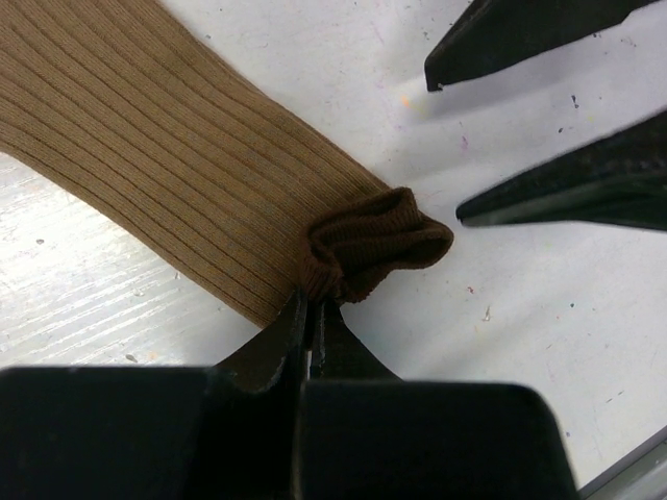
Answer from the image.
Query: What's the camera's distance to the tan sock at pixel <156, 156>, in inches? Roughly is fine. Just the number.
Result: 6
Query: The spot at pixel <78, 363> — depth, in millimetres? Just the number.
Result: 145
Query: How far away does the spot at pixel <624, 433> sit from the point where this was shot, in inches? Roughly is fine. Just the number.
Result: 8
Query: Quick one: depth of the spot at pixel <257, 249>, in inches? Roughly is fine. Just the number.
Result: 6
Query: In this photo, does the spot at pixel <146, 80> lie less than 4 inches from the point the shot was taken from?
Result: no
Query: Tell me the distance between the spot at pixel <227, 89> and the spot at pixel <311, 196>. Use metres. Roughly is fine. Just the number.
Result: 0.05
